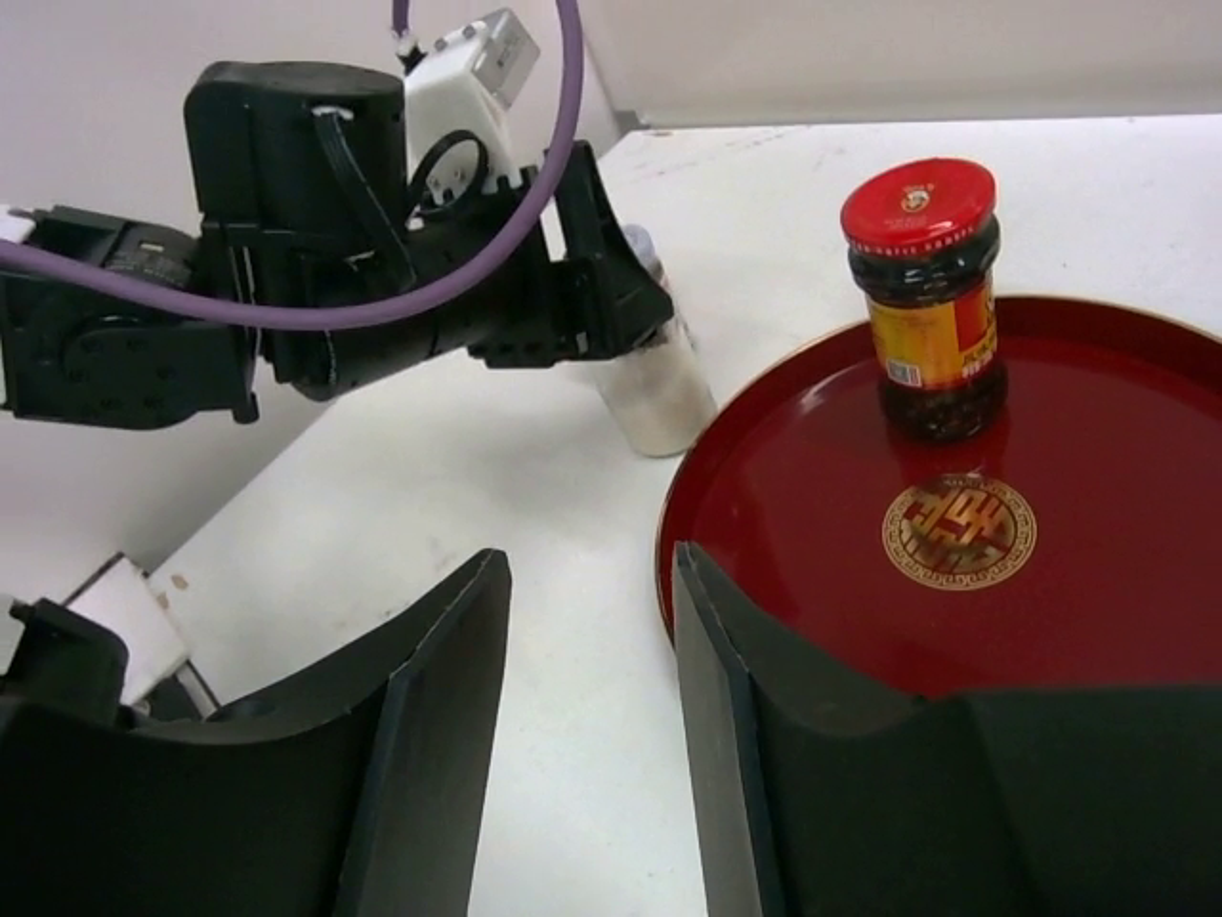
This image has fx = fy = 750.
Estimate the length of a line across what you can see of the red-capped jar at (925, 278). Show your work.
True size: about 14.2 cm
Opposite edges: (914, 162), (942, 440)
Size in pixels = sqrt((942 - 914)^2 + (440 - 162)^2) = 279 px
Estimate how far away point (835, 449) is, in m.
0.434
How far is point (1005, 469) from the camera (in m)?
0.382
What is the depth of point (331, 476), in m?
0.638
